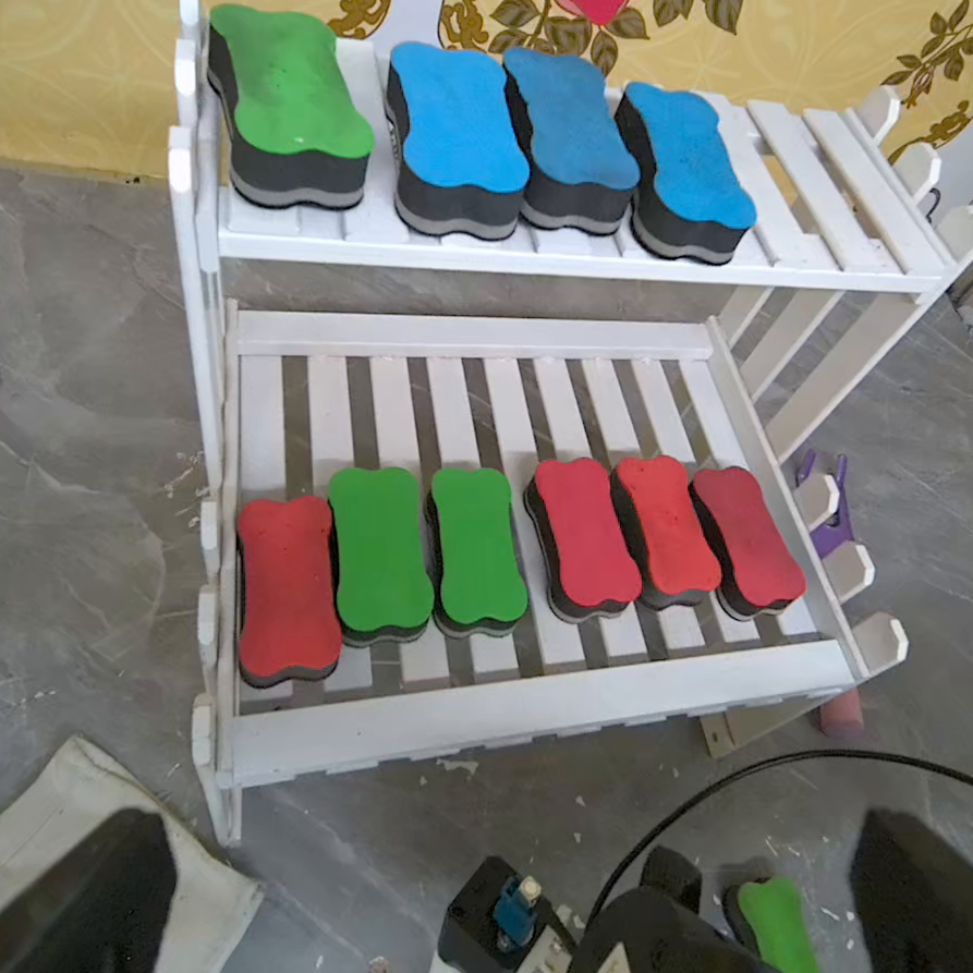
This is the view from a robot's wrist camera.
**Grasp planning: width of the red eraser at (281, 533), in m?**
0.034 metres

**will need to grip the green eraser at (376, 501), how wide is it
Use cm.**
3.5 centimetres

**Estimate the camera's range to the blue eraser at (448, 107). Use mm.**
233 millimetres

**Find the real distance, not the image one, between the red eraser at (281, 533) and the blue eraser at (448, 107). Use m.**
0.166 metres

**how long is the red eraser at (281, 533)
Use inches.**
2.7 inches

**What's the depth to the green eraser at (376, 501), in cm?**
31.7 centimetres

